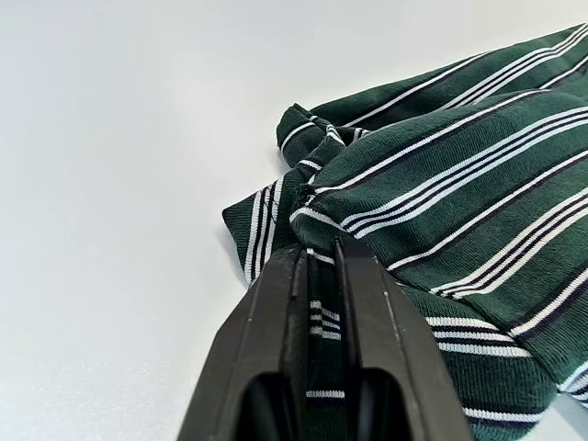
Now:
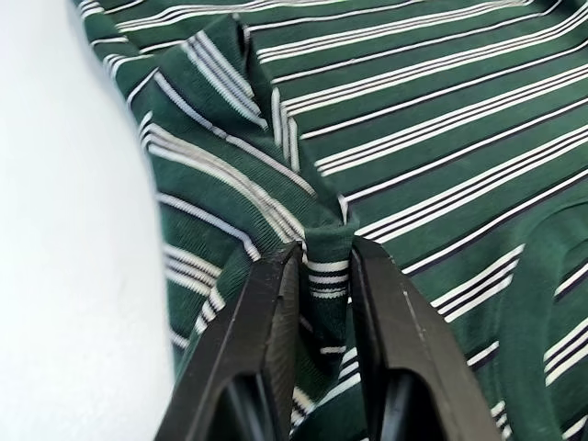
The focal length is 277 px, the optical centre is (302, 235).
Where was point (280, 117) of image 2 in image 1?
moved
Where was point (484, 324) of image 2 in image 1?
out of view
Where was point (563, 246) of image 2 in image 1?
out of view
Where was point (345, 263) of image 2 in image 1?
moved
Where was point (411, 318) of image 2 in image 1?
on the gripper
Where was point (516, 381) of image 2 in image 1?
out of view
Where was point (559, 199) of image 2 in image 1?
out of view
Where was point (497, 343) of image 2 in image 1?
out of view
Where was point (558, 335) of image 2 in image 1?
out of view
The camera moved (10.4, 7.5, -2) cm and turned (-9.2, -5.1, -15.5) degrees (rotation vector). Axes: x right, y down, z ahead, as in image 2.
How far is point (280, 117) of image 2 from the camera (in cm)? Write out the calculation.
In image 1: it moved, so can't triangulate
Depth ~ 14.6 cm
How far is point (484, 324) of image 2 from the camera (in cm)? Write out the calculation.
In image 1: out of view, so can't triangulate
Depth ~ 12.6 cm
